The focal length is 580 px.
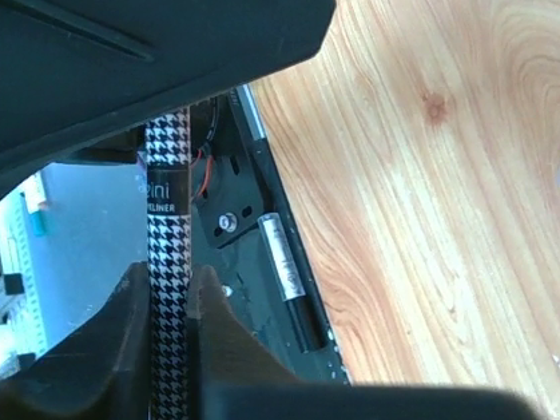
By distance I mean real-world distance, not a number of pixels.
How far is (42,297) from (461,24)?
23.44 inches

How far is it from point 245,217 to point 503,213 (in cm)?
17.3

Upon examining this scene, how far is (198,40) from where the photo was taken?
112mm

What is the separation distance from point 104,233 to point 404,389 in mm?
561

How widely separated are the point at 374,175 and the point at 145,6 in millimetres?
234

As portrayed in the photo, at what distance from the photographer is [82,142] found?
0.349 ft

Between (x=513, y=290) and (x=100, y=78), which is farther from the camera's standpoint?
(x=513, y=290)

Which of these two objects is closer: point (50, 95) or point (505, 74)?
point (50, 95)

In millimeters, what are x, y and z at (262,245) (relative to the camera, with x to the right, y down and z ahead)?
(-13, 24, 390)

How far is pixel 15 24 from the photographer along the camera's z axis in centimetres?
10.4

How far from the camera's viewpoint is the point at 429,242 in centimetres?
30.6

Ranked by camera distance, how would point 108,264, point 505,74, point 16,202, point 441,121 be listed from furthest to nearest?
point 16,202 > point 108,264 > point 441,121 > point 505,74

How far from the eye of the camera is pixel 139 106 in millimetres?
109

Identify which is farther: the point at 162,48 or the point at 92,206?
the point at 92,206

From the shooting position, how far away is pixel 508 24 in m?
0.273

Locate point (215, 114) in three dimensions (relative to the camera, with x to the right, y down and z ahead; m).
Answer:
(-0.047, -0.069, 0.412)

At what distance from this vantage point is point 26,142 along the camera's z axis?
4.00 inches

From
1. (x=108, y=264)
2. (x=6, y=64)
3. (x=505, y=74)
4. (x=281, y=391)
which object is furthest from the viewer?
(x=108, y=264)

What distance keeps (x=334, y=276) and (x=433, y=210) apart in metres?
0.076

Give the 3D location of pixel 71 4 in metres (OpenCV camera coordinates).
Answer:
(-0.040, -0.040, 0.106)

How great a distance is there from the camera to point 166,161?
0.115 metres

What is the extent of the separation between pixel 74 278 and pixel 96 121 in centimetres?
55.8

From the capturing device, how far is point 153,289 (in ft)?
0.378
